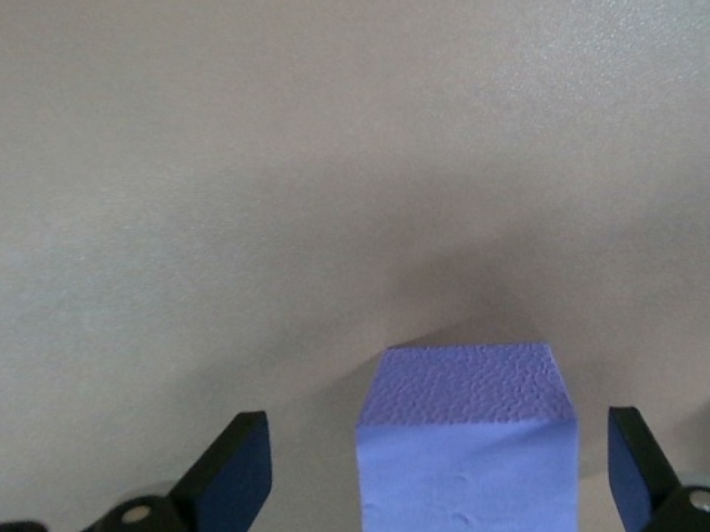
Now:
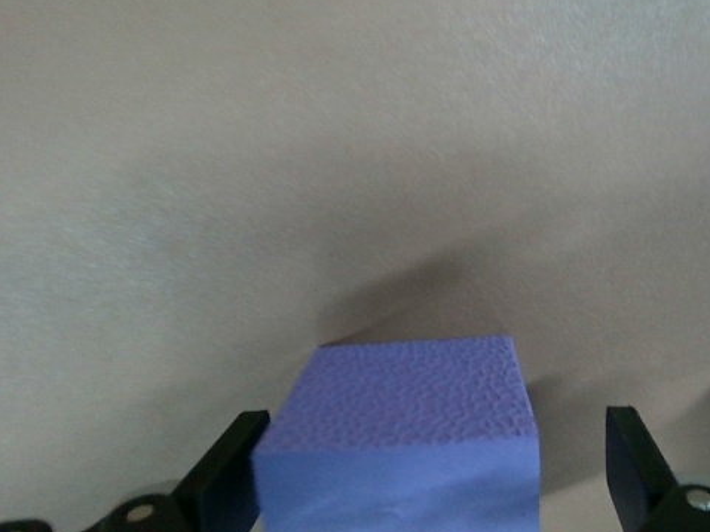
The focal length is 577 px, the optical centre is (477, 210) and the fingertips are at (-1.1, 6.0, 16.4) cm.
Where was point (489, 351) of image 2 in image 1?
[531, 355]
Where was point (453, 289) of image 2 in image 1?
[500, 302]
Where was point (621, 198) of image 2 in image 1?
[643, 229]
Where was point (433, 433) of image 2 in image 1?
[494, 415]
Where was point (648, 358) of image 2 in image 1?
[664, 366]
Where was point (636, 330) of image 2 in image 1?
[654, 342]
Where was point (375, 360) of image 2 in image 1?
[436, 359]
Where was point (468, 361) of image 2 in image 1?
[515, 363]
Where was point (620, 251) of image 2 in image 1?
[641, 274]
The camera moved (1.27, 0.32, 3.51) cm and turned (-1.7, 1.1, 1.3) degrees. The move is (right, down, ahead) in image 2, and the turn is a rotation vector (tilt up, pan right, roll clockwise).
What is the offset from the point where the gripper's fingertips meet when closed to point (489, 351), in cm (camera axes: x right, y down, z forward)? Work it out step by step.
Match in image 1: (531, 355)
Lens distortion: small
Without the rotation = (531, 355) rotated by (1.7, -1.1, -1.3) degrees = (523, 336)
Shift in x = 523 - 489 = 34 px
Pixels from centre = 523 - 477 = 46 px
Depth = (focal length * move right - pixels from centre * move ahead) / shift = (577 * 1.27 - 46 * 3.51) / 34 = (732.79 - 161.46) / 34 = 571.33 / 34 = 16.8 cm
Right of the camera = (x - centre x) * depth / focal length = (489 - 477) * 16.8 / 577 = 0.3 cm
Down from the camera = (y - centre y) * depth / focal length = (351 - 210) * 16.8 / 577 = 4.1 cm
From the fingertips = (right, down, depth) - fingertips = (0.3, 4.1, 16.8) - (-1.1, 6.0, 16.4) = (1.4, -1.9, 0.4) cm
If I closed now, would that point be between the fingertips? maybe
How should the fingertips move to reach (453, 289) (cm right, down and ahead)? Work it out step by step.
Match in image 1: (500, 302)
Lens distortion: small
Without the rotation = (500, 302) rotated by (1.7, -1.1, -1.3) degrees = (491, 284)
Shift in x = 491 - 453 = 38 px
Pixels from centre = 491 - 477 = 14 px
Depth = (focal length * move right - pixels from centre * move ahead) / shift = (577 * 1.27 - 14 * 3.51) / 38 = (732.79 - 49.14) / 38 = 683.65 / 38 = 18.0 cm
Right of the camera = (x - centre x) * depth / focal length = (453 - 477) * 18.0 / 577 = -0.7 cm
Down from the camera = (y - centre y) * depth / focal length = (289 - 210) * 18.0 / 577 = 2.5 cm
From the fingertips = (right, down, depth) - fingertips = (-0.7, 2.5, 18.0) - (-1.1, 6.0, 16.4) = (0.4, -3.5, 1.6) cm
If I closed now, would that point be between the fingertips? no
